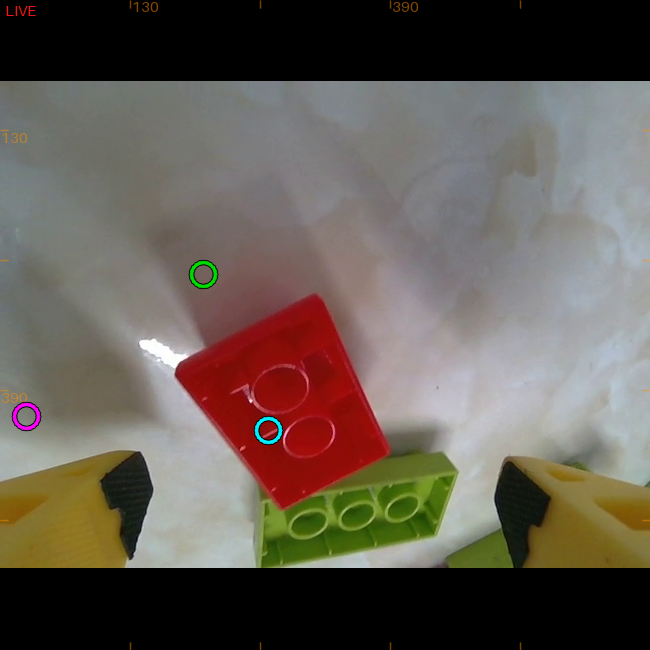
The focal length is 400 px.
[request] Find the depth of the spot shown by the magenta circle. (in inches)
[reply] Somewhere near 3.7 inches.
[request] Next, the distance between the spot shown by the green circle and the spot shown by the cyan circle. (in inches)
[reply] Approximately 1.5 inches.
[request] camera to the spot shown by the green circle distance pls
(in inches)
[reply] It's about 3.6 inches away.
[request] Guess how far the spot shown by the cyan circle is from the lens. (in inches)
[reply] 3.5 inches or so.
